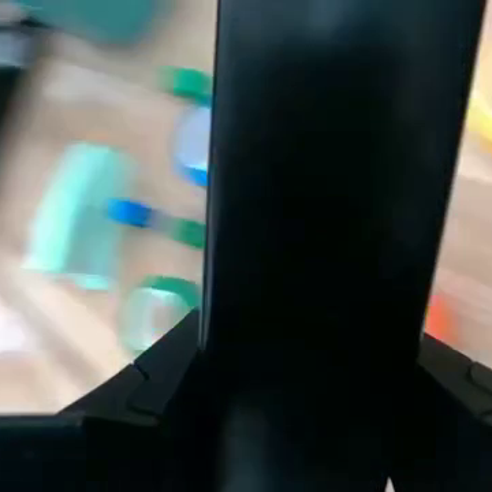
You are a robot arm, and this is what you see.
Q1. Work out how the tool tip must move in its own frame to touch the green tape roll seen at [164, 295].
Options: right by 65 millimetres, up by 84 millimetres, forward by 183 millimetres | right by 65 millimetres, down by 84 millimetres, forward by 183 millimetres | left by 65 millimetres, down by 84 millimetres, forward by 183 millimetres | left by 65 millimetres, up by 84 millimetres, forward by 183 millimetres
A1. left by 65 millimetres, down by 84 millimetres, forward by 183 millimetres

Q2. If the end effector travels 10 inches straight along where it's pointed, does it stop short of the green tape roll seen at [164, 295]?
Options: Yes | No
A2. No

